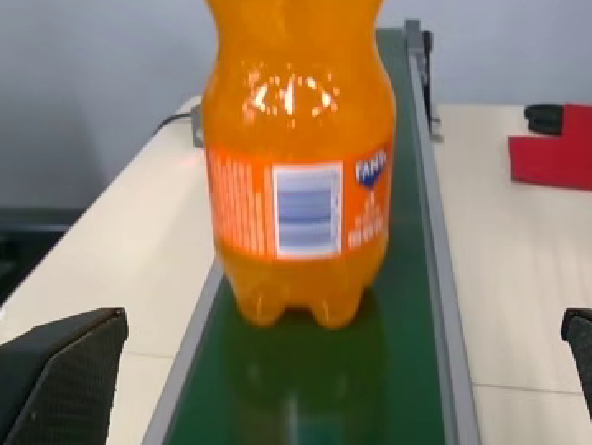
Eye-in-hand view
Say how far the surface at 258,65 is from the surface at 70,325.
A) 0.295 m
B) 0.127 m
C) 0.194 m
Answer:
B
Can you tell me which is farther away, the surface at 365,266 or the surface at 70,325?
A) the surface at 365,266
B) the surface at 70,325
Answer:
A
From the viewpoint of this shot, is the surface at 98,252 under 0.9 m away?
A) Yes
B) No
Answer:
A
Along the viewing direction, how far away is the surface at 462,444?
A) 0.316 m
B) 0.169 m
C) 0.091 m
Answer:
B
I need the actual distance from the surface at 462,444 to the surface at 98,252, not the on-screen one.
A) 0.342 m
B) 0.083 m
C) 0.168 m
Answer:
A
